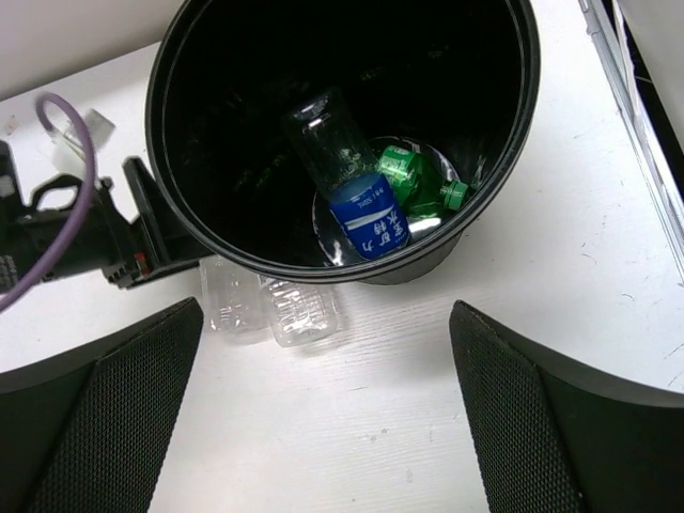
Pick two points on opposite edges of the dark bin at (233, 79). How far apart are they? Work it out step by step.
Physical size ~ 22.5 cm
Edges: (148, 142), (524, 142)
Size in pixels = 524 - 148 = 376 px
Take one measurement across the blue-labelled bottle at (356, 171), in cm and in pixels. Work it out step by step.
Physical size ~ 6.5 cm
Edges: (319, 192), (377, 161)
Size in pixels = sqrt((377 - 319)**2 + (192 - 161)**2) = 66 px
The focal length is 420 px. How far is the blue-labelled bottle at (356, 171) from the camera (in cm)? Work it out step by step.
Depth = focal length * physical size / size in pixels = 420 * 6.5 / 66 = 41.4 cm
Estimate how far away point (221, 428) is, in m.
0.50
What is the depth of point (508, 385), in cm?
9.8
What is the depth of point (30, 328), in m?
0.59
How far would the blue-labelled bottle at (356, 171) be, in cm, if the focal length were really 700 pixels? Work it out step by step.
Depth = focal length * physical size / size in pixels = 700 * 6.5 / 66 = 68.9 cm
